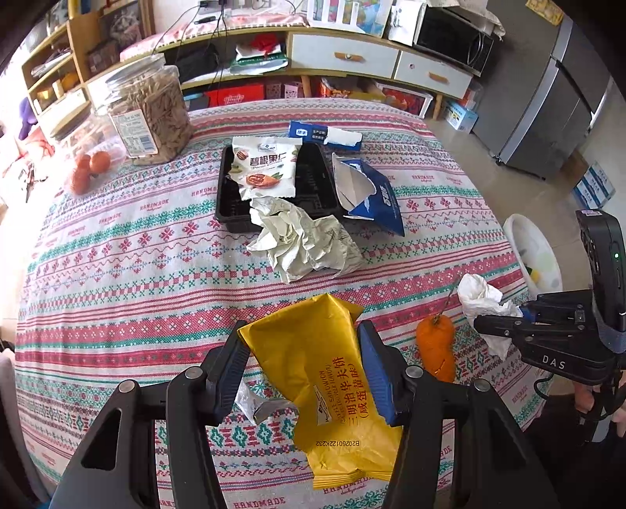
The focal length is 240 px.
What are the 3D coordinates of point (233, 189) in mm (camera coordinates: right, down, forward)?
(-70, -73, 218)

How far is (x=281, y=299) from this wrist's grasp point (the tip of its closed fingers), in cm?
7.1

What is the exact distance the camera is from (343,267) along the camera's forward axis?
0.184 meters

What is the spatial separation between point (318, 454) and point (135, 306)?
0.630 feet

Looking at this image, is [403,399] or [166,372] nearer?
[403,399]

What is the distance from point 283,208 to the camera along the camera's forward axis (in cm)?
16.6

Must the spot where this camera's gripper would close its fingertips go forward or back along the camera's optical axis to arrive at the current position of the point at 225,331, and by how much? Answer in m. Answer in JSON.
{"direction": "forward", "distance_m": 0.044}

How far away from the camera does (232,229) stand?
0.701ft

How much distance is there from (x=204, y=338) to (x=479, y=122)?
165.3cm

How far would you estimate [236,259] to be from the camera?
0.698 feet

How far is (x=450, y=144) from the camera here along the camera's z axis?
0.951 m

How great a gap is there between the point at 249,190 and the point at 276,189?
0.027m

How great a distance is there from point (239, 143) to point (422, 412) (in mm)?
274

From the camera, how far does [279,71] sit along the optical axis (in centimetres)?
75.3

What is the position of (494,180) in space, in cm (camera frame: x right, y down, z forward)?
(93.3, -41.3, 86.3)

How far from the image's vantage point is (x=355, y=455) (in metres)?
0.090

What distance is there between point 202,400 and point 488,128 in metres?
1.630

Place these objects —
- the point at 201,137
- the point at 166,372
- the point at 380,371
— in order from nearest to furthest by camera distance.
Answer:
the point at 380,371
the point at 166,372
the point at 201,137

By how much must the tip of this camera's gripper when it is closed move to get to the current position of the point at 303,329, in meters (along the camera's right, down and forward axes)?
(-0.001, -0.004, -0.021)

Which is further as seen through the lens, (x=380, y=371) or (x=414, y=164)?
(x=414, y=164)

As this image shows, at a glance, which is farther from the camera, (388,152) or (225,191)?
(388,152)

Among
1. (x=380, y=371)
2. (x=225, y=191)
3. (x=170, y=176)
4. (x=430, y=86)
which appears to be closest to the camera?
(x=380, y=371)

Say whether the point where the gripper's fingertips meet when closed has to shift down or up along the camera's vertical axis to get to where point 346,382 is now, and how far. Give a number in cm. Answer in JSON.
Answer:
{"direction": "down", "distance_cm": 2.1}

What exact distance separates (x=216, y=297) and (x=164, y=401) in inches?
5.15

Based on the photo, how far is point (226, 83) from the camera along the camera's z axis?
0.773 m

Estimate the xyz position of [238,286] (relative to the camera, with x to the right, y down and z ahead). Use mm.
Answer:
(-58, 19, 200)

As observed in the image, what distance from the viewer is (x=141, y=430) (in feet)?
0.157
